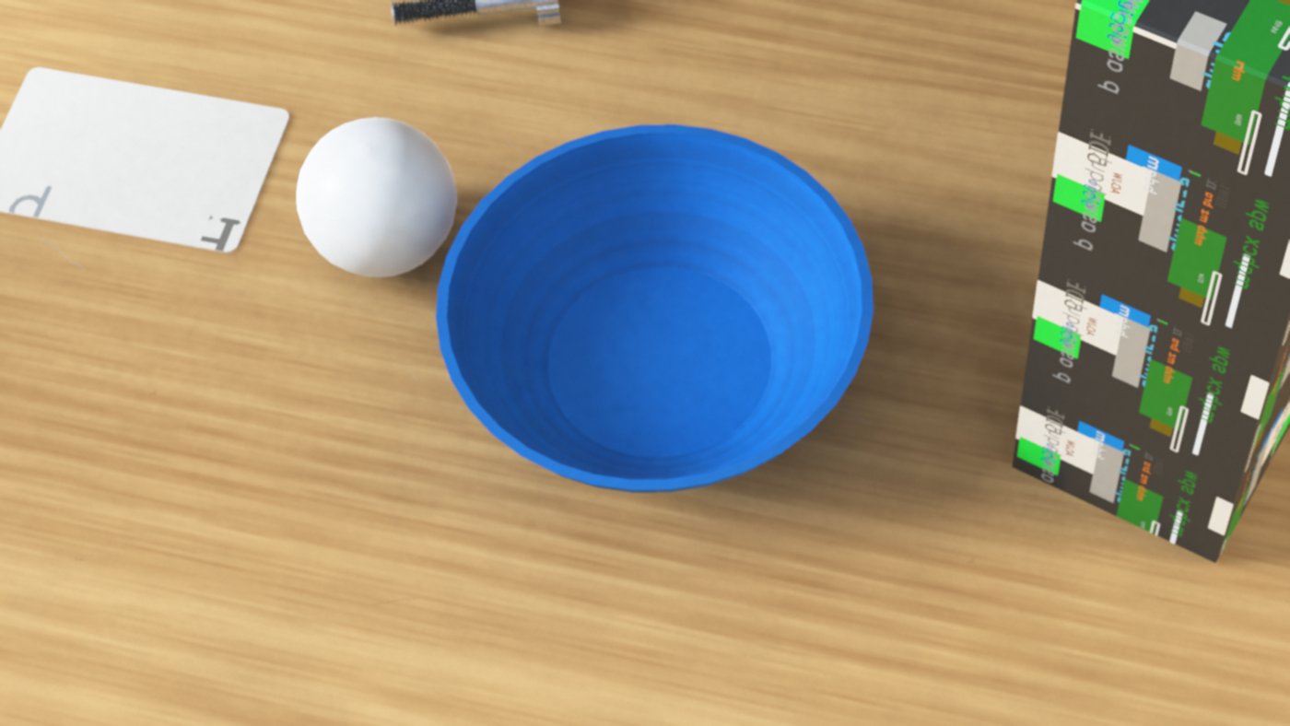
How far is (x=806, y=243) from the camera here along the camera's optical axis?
710mm

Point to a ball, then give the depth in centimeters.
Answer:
(377, 197), 70.3 centimeters

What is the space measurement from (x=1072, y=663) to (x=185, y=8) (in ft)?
1.14

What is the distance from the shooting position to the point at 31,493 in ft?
2.32

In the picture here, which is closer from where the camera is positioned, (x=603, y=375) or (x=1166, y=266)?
(x=1166, y=266)

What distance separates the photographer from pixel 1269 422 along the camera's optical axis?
63.8 cm

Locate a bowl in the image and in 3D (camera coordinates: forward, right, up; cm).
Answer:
(654, 308), at (72.3, 0.3, 1.6)

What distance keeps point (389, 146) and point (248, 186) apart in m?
0.07

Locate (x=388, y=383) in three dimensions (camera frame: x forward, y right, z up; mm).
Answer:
(719, -73, -6)

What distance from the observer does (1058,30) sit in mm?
774

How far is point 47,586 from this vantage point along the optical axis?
27.19 inches

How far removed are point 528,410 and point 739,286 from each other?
2.90 inches

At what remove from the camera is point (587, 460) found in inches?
27.10

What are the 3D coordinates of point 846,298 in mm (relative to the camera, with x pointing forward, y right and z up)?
(694, 55, 18)

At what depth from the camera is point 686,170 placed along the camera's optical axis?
2.370 feet

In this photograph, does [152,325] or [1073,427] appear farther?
[152,325]

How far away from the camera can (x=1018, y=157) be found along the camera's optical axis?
749 millimetres

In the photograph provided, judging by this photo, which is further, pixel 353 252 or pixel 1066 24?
pixel 1066 24

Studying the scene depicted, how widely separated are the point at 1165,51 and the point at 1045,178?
22.2 centimetres
